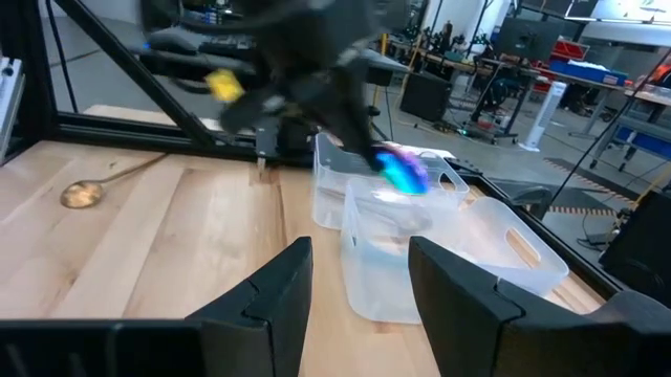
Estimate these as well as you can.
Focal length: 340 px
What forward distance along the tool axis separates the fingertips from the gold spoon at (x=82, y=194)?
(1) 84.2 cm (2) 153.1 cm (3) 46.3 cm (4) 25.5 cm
4
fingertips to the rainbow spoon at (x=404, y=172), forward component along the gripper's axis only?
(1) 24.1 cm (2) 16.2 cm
2
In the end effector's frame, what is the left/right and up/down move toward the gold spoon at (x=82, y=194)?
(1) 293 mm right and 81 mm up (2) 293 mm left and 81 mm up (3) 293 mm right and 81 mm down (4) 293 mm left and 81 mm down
4
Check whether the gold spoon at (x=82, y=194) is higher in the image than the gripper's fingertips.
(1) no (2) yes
2
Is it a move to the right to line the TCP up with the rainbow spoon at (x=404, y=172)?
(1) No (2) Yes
2
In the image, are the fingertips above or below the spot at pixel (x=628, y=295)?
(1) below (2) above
2
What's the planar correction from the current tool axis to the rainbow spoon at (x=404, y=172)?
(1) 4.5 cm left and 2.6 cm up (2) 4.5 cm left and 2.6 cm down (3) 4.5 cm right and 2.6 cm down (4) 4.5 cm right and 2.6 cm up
3
